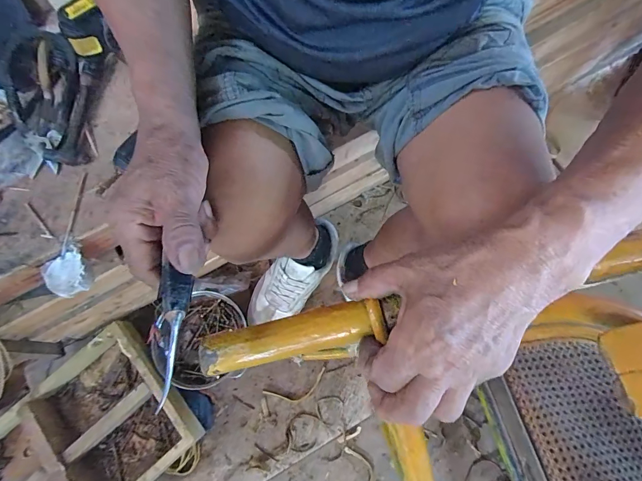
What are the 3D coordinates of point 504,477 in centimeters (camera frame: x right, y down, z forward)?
(31.2, 40.6, 60.5)

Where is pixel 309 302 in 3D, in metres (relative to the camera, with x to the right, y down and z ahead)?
(-0.023, 0.125, 0.699)

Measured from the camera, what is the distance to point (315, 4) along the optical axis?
0.917 feet

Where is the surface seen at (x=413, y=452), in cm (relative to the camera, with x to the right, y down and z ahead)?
(7.8, 17.9, 29.6)

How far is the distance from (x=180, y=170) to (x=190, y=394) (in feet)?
1.739

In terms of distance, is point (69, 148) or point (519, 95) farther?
point (69, 148)

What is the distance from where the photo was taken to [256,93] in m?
0.294

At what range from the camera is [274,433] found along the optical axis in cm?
62.9

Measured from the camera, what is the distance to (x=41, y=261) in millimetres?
426

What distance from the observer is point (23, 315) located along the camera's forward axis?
46.9cm

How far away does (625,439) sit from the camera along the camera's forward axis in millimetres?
613

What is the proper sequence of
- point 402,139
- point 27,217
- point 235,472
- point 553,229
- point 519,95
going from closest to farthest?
point 553,229 → point 519,95 → point 402,139 → point 27,217 → point 235,472

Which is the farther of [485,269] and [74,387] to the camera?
[74,387]

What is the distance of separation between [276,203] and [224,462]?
0.541 m

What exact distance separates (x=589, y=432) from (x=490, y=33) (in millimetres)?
674

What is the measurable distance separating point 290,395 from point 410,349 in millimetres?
506

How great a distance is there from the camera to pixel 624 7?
2.457ft

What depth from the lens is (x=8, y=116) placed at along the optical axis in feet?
1.544

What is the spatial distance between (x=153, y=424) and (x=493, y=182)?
2.128 feet

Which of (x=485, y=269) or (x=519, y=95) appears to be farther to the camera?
(x=519, y=95)

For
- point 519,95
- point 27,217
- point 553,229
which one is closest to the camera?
point 553,229

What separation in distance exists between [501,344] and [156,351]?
0.585 meters

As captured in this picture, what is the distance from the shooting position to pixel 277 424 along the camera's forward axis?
0.634 metres
